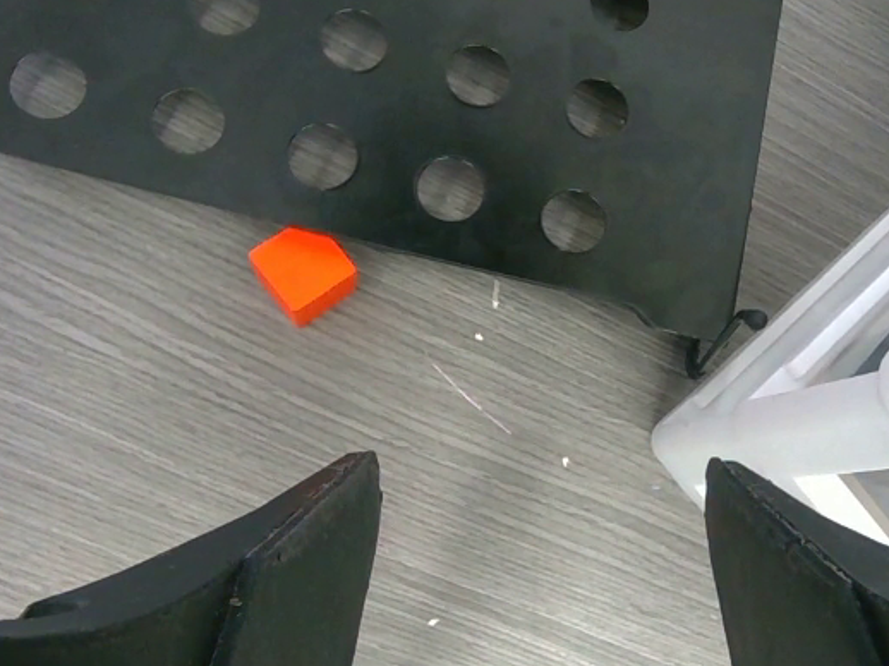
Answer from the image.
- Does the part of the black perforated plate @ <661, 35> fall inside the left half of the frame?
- no
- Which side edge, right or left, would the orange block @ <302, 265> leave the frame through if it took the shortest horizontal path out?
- left
